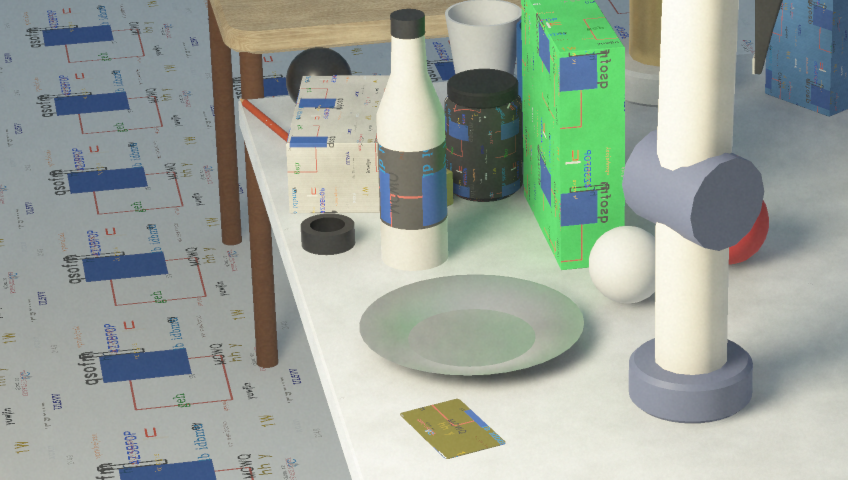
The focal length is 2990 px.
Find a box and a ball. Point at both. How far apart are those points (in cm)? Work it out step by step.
Box: at (335, 145), depth ≈ 274.0 cm
Ball: at (624, 264), depth ≈ 254.3 cm
Gap across the image ≈ 27.4 cm
Depth gap = 274.0 - 254.3 = 19.7 cm
Straight-line distance = √(gap across the image² + depth gap²) = √(27.4² + 19.7²) = 33.7 cm
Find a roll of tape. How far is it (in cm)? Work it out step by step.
Pixel: (327, 234)
Edges: (301, 234), (354, 234)
Apparent size = 354 - 301 = 53 px
Real size ≈ 4.8 cm
Depth = focal length · real size / apparent size = 2990 · 4.8 / 53 = 270.8 cm
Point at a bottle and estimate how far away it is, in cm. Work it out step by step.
Pixel: (411, 154)
Edges: (406, 9), (415, 270)
Apparent size = √((415 - 406)² + (270 - 9)²) = 261 px
Real size ≈ 23.6 cm
Depth = focal length · real size / apparent size = 2990 · 23.6 / 261 = 270.4 cm
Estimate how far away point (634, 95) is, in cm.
298.1
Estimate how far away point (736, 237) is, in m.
2.335
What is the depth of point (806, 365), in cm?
246.9
